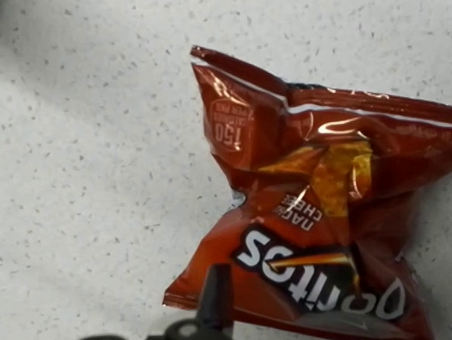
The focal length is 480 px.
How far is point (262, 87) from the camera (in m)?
0.20
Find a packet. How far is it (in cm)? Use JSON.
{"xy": [328, 153], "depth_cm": 18.2}
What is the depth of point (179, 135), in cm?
25.5
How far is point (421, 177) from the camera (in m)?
0.20
